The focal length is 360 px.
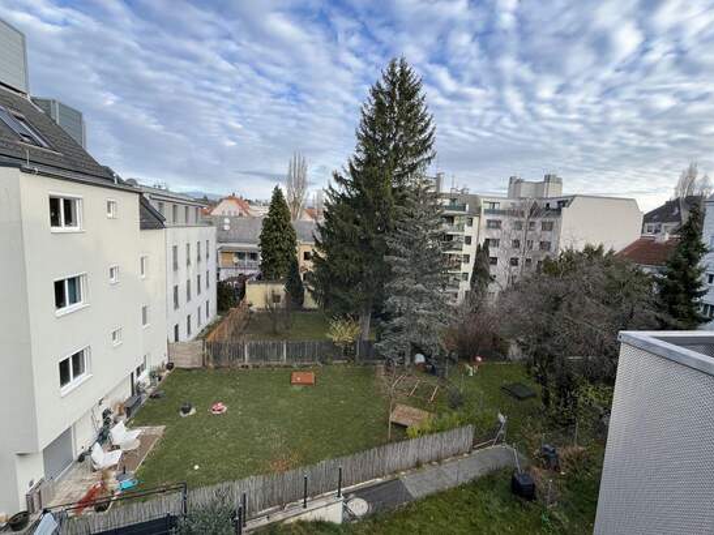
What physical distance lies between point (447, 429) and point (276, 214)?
2570 cm

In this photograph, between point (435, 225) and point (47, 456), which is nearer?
point (47, 456)

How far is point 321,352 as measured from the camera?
793 inches

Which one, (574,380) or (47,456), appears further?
(574,380)

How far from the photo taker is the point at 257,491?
858 centimetres

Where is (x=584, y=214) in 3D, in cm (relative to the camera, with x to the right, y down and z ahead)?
(2380, -555, 3763)

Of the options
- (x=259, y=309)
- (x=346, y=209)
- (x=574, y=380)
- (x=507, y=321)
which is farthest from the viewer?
(x=259, y=309)

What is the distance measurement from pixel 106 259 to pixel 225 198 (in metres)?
56.6

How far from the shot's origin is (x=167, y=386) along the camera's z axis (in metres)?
16.7

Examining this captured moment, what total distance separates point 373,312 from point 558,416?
536 inches

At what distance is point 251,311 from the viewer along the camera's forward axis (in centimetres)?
3002

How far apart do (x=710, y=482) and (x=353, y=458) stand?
288 inches

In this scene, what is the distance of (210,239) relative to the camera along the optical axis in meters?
25.8

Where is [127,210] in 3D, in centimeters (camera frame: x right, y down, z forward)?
(-853, -212, 1357)

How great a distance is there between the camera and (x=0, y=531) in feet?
28.5

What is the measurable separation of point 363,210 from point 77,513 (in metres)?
17.4

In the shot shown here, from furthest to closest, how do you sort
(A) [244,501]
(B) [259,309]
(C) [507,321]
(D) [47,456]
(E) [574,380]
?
(B) [259,309] > (C) [507,321] > (E) [574,380] > (D) [47,456] > (A) [244,501]

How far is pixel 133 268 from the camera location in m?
14.3

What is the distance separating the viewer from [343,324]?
71.1ft

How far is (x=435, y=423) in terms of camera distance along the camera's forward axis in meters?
11.9

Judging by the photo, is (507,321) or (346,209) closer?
(507,321)

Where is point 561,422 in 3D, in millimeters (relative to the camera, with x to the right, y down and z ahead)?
(7213, 5437, 12652)

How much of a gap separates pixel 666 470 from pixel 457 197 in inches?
1539
